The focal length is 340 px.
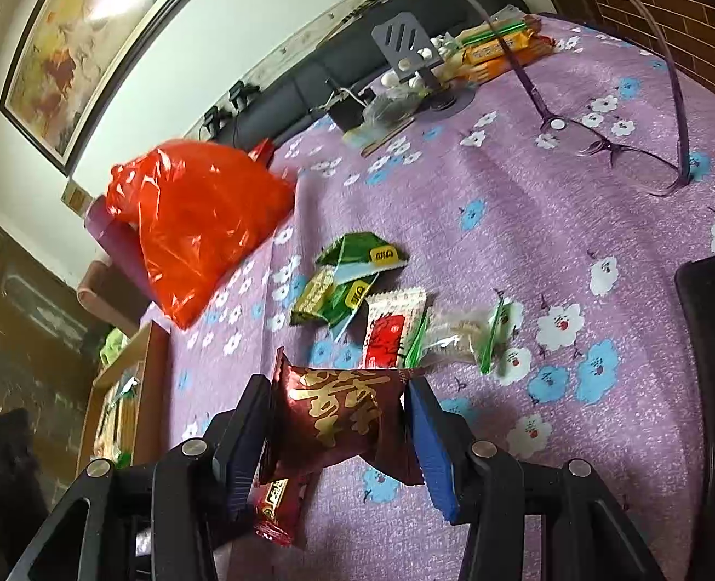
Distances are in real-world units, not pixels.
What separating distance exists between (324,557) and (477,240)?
205 mm

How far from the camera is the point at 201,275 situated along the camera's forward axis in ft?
1.294

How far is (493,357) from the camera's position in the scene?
15.4 centimetres

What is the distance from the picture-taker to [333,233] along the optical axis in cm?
31.6

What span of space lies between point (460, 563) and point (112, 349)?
2.287m

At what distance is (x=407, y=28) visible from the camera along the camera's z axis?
292mm

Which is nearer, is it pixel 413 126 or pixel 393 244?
pixel 393 244

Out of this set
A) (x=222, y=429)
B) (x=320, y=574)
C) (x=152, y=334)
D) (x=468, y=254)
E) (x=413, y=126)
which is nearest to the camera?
(x=222, y=429)

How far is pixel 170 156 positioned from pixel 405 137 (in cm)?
29.7

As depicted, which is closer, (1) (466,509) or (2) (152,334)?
(1) (466,509)

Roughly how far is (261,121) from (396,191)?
1387 mm

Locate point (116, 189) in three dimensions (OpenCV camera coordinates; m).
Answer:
(-0.361, -0.156, 0.396)

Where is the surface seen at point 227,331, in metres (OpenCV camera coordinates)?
(-0.138, 0.043, 0.336)

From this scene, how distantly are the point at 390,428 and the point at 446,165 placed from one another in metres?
0.233

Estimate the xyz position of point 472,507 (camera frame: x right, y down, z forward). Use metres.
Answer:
(0.027, 0.049, 0.061)

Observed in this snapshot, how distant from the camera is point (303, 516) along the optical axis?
15.8cm

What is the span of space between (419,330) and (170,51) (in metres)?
1.917

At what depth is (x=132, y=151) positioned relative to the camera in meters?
1.646

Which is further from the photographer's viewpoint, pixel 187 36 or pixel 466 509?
pixel 187 36

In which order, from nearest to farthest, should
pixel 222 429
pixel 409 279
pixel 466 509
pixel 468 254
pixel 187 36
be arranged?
pixel 466 509
pixel 222 429
pixel 468 254
pixel 409 279
pixel 187 36

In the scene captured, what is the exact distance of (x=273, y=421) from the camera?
102 millimetres

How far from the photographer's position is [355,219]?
0.305 meters

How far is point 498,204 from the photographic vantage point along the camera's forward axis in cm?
20.7
